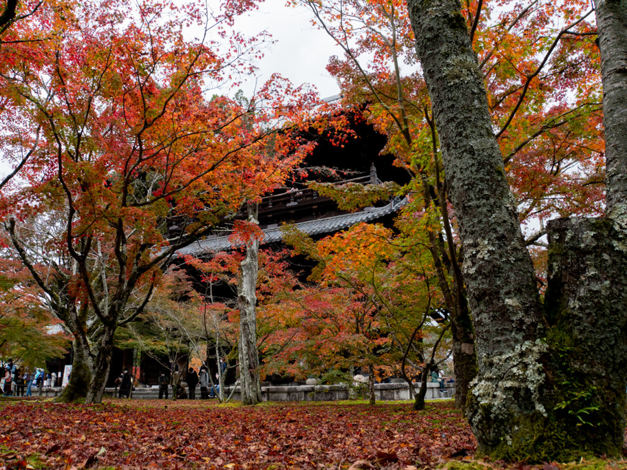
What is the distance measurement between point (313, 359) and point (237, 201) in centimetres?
480

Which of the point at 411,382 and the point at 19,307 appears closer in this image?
the point at 411,382

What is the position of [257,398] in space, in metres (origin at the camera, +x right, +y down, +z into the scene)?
(-1.53, 4.48, 11.60)

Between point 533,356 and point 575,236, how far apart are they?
0.65m

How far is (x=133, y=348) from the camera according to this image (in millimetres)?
19887

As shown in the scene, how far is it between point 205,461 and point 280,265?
11191 mm

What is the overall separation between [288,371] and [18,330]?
331 inches

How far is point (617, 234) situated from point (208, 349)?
17431mm

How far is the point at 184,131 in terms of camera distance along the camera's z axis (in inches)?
319

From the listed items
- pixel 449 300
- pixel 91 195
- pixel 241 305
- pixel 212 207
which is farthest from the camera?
pixel 241 305

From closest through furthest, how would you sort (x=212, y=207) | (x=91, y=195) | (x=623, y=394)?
(x=623, y=394), (x=91, y=195), (x=212, y=207)

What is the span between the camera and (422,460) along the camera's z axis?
2506 mm

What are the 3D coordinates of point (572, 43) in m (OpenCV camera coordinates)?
(4.12, -3.05, 6.89)

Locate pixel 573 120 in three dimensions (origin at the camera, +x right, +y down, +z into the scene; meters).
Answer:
(3.83, -1.68, 6.37)

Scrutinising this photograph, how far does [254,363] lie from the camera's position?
37.9 ft

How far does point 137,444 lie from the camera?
4.05 meters

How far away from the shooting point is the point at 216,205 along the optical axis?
30.1ft

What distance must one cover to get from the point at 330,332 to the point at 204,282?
8544 millimetres

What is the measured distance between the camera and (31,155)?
916 cm

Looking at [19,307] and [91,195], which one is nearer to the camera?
[91,195]

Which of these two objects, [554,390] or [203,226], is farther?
[203,226]

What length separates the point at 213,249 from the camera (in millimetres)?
17031

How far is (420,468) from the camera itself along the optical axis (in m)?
2.25
